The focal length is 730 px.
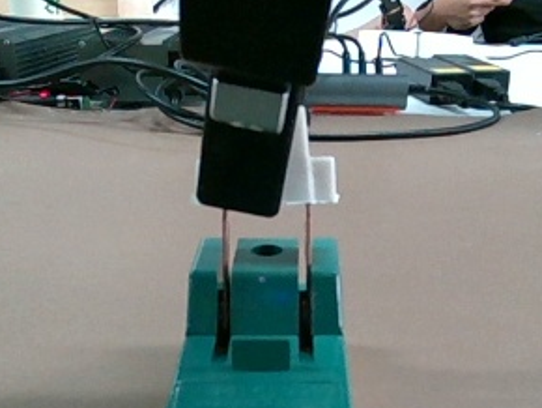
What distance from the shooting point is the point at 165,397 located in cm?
22.1

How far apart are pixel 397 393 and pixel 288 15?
12.5cm

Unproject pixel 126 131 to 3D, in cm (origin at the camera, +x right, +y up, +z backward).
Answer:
(-11.0, 5.3, -57.0)

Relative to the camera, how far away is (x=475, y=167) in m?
0.471

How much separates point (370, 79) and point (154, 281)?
408mm

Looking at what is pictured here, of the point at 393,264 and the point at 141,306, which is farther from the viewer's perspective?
the point at 393,264

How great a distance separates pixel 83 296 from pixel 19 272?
4.3cm

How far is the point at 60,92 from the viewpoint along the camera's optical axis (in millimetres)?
662

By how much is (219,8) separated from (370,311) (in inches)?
6.17

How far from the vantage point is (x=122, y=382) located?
230mm

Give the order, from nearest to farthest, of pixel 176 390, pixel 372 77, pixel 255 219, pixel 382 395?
pixel 176 390, pixel 382 395, pixel 255 219, pixel 372 77

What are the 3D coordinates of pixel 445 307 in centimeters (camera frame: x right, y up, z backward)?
(6.8, -4.0, -27.5)

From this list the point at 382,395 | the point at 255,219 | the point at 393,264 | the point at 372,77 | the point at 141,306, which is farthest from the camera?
the point at 372,77

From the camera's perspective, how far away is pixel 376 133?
54.4 cm

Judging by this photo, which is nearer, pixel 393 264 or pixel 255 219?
pixel 393 264

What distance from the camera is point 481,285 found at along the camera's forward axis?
0.971ft

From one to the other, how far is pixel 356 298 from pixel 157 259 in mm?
96

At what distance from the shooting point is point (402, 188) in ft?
1.401

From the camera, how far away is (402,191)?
0.423 m

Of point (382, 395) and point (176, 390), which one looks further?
point (382, 395)

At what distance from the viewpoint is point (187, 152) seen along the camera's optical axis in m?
0.512

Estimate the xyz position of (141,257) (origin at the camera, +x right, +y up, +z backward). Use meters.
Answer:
(-0.059, -0.025, -0.332)

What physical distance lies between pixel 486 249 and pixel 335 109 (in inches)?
13.31
